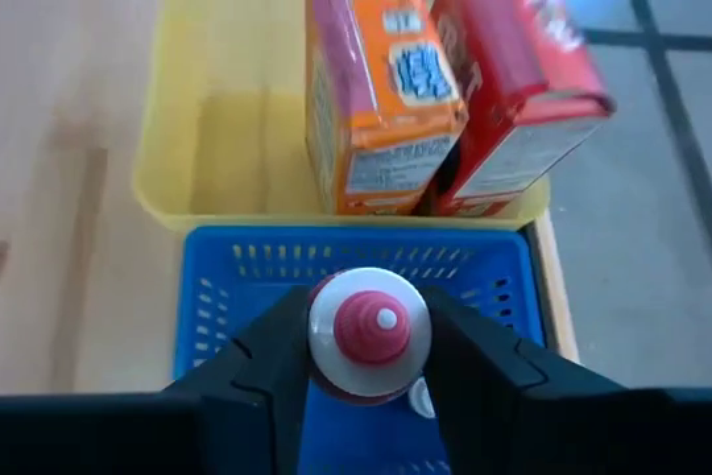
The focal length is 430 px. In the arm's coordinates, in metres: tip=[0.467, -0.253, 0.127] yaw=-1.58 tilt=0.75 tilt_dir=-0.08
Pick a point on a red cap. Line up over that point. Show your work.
Red cap: at (360, 327)
Spot straight below the gripper: (374, 308)
Error right in the image ≈ -0.007 m
Error up in the image ≈ -0.008 m
Image right, in the arm's axes = (cos(yaw), sin(yaw)) = (cos(-1.58), sin(-1.58)) = (-0.009, -1.000)
Image up, in the arm's axes = (-sin(yaw), cos(yaw)) = (1.000, -0.009)
Move = error right · image right + error up · image up = -0.007 · (-0.009, -1.000) + (-0.008) · (1.000, -0.009) = (-0.008, 0.007) m
New position = tip + move = (0.467, -0.253) + (-0.008, 0.007) = (0.459, -0.246) m
Length of the move = √((-0.008)² + 0.007²) = 0.011 m
Lined up before the move (within 0.02 m)? 0.011 < 0.02, so yes
